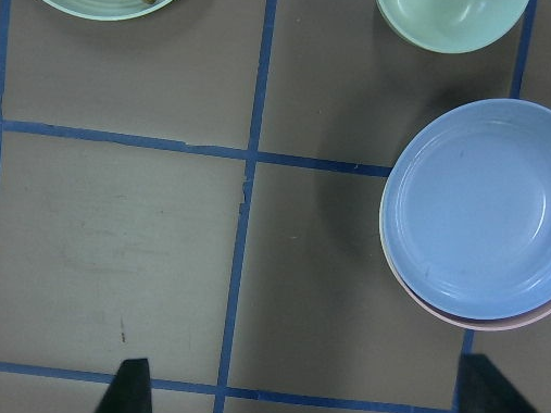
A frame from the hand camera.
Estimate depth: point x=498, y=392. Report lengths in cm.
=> 12.0 cm
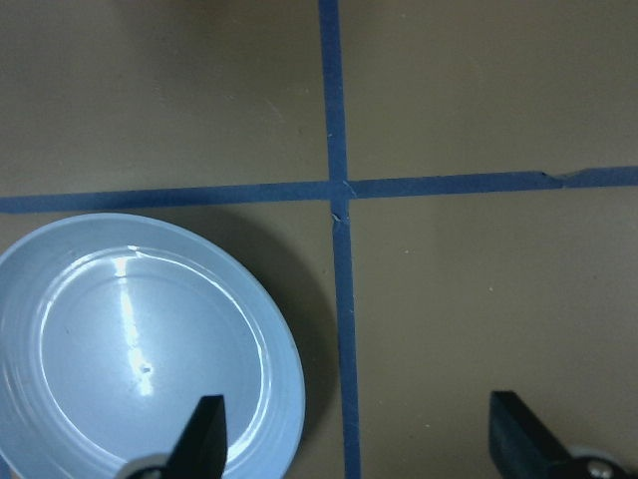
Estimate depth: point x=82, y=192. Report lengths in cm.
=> 26.3 cm
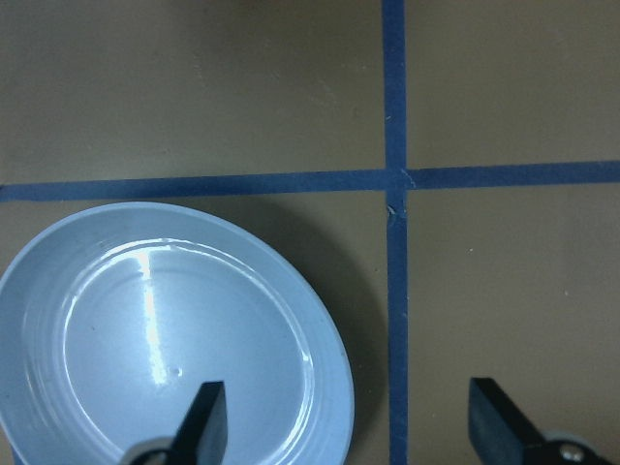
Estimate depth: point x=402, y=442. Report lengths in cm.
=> 24.3 cm
